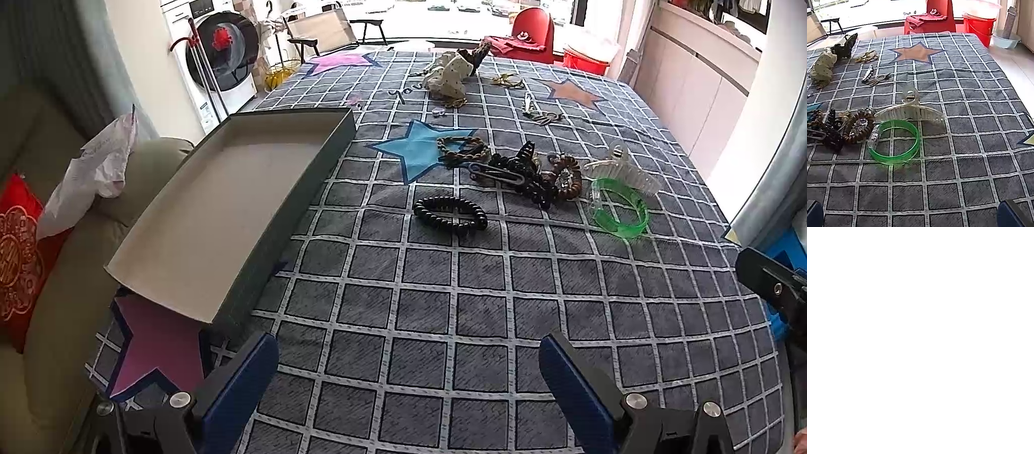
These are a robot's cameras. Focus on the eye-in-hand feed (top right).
<question>What distance separates the cloth scrunchie located at (823, 68) from the camera (meters)?</question>
<answer>0.454 metres</answer>
<question>If you measured straight from point (991, 134) to the cloth scrunchie located at (823, 68) with a ruler, what would you get (meters)?</question>
<answer>0.400 metres</answer>
<question>the depth at point (991, 134) (meters)?</question>
<answer>0.305 metres</answer>
<question>What is the depth value of point (876, 217) (meters)?</question>
<answer>0.213 metres</answer>
<question>Farther one, point (892, 122) or point (994, 8)?</question>
<answer>Point (994, 8)</answer>
<question>Estimate the camera's range to point (817, 80). (Unit: meters)</question>
<answer>0.462 metres</answer>
<question>Find the depth of point (884, 13). (Unit: meters)</question>
<answer>2.071 metres</answer>
<question>What's the spatial distance between point (817, 80) and point (1021, 111) (meters)?</question>
<answer>0.458 metres</answer>
